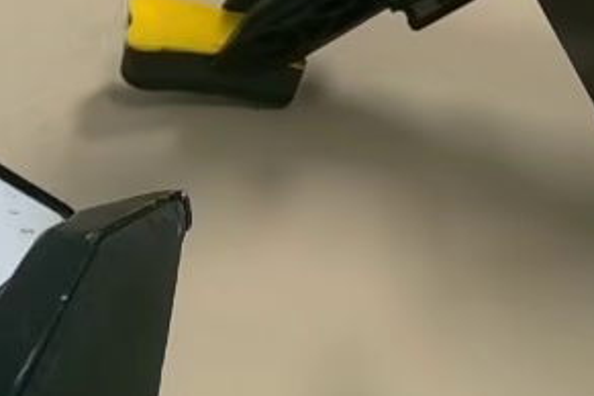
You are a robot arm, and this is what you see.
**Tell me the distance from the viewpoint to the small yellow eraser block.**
Looks like 30.5 centimetres.

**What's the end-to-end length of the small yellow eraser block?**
Roughly 4.0 centimetres.

